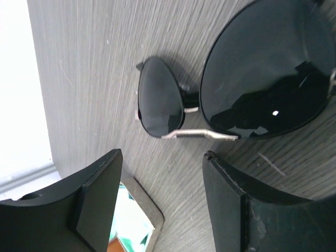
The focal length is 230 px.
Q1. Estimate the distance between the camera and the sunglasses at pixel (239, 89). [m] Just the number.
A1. 0.094

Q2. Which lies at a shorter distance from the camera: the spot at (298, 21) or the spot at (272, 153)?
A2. spot at (298, 21)

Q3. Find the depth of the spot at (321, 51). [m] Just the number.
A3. 0.068

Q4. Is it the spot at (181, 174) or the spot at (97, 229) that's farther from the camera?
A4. spot at (181, 174)

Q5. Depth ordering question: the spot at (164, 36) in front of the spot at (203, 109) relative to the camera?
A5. no

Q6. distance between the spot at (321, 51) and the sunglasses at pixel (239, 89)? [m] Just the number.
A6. 0.032

